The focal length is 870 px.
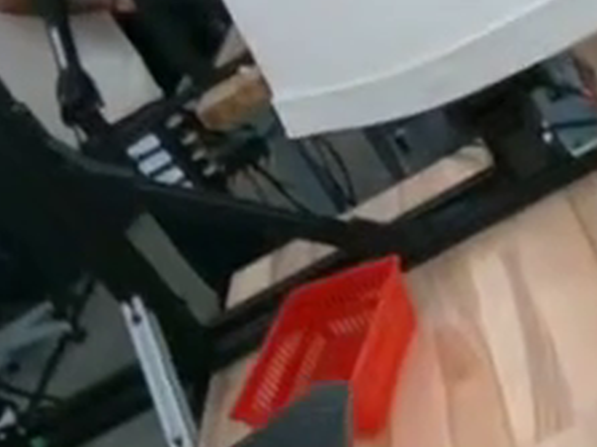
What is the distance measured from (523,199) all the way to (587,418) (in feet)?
0.939

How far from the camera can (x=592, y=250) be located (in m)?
0.648

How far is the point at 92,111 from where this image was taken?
199.6 cm

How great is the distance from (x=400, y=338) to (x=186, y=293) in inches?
10.05

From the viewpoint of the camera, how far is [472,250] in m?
0.757

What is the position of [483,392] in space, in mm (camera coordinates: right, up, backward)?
(128, -117, -589)

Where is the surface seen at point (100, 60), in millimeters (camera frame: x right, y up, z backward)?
(-432, 362, -2076)

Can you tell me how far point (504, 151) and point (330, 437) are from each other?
2.307 feet

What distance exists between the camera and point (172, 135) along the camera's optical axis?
1897 mm

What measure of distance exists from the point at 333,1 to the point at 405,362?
426mm

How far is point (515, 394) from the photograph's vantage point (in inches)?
22.32

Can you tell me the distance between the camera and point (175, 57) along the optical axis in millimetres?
2098

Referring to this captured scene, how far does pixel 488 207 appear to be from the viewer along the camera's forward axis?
766 mm

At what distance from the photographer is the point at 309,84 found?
0.320 meters

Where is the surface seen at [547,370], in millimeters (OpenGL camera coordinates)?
(168, -99, -566)

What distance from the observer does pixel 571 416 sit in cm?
51.9
